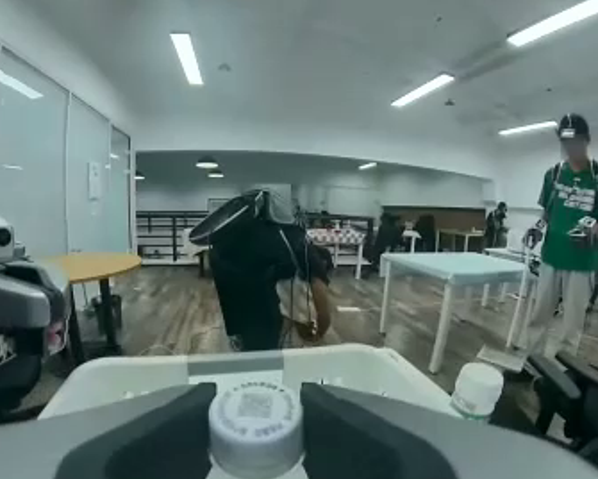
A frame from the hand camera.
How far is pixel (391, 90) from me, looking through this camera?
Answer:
The depth is 4.86 m.
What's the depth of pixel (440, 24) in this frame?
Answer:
That's 2.91 m.
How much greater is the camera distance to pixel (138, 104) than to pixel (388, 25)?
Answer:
It's 0.95 m farther away.
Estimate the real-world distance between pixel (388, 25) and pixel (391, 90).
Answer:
Roughly 1.83 m.
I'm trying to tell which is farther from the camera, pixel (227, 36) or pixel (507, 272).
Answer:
Pixel (227, 36) is deeper.
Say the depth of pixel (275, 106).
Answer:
4.67 m, roughly.
